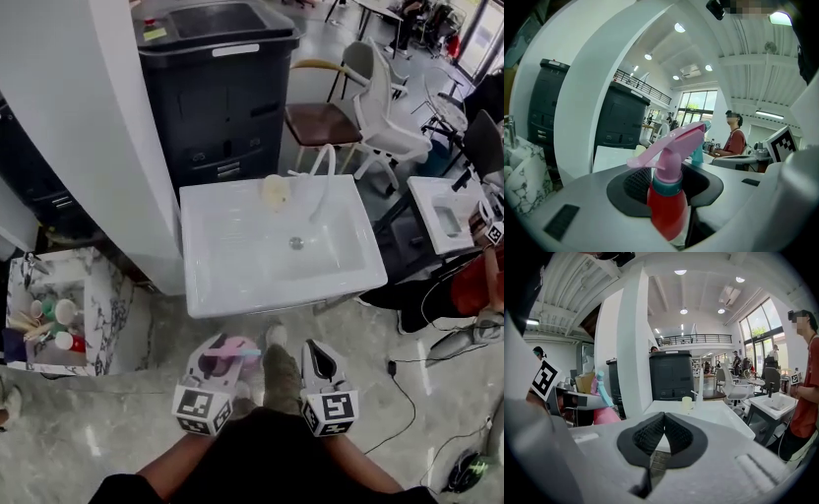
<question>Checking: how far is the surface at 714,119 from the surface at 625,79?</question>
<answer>6.90 m</answer>
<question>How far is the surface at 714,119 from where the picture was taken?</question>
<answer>4.47 m</answer>
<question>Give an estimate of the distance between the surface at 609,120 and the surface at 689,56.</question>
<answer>5.92 m</answer>
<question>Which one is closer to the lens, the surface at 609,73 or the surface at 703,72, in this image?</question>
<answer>the surface at 609,73</answer>
